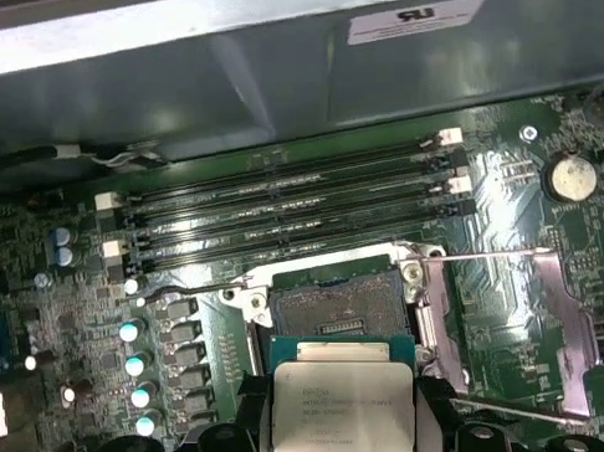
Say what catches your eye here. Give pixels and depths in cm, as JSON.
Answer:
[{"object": "open socket", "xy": [334, 303], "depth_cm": 22.0}, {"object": "cpu", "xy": [341, 412], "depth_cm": 15.3}]

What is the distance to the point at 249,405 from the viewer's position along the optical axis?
0.447ft

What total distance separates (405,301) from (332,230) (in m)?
0.045

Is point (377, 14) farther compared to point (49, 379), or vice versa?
point (49, 379)

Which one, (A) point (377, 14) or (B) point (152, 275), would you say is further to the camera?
(B) point (152, 275)

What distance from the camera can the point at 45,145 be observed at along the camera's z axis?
17.6 cm

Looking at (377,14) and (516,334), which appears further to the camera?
(516,334)

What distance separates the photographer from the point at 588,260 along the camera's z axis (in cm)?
22.1

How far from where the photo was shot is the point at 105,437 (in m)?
0.227

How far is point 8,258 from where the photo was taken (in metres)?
0.228

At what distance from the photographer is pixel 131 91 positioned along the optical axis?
13.3 cm

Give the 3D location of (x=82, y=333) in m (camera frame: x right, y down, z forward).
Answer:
(-0.100, 0.049, 0.227)

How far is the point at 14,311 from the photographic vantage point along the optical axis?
0.749ft

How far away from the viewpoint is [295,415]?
0.504ft

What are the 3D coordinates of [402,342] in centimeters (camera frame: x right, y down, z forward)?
(3.2, 3.7, 15.8)

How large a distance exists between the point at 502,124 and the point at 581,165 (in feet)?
0.126

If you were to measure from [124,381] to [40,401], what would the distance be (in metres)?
0.038

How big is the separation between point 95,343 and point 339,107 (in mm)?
152
